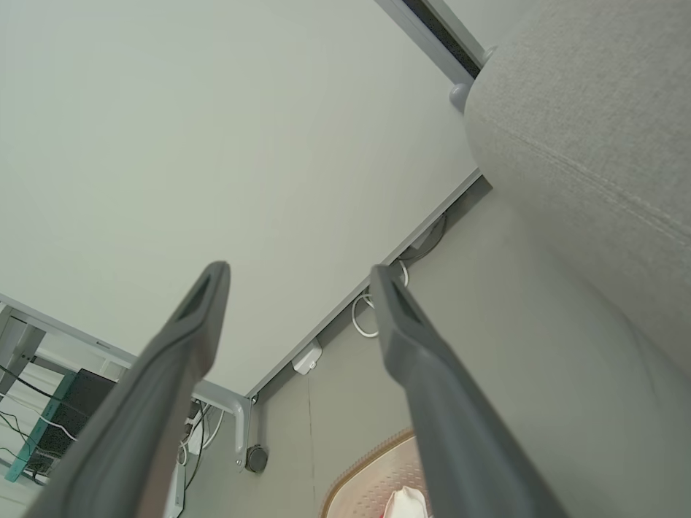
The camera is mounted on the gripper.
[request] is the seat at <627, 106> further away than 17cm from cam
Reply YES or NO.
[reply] YES
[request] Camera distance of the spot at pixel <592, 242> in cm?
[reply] 26.7cm from the camera.
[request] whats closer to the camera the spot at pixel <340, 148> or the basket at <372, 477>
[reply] the basket at <372, 477>
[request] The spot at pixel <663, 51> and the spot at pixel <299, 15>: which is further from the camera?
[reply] That would be the spot at pixel <299, 15>.
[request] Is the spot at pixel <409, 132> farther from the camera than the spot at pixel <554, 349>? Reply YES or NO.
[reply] YES
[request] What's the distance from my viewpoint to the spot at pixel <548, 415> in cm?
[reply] Its depth is about 50.8cm.
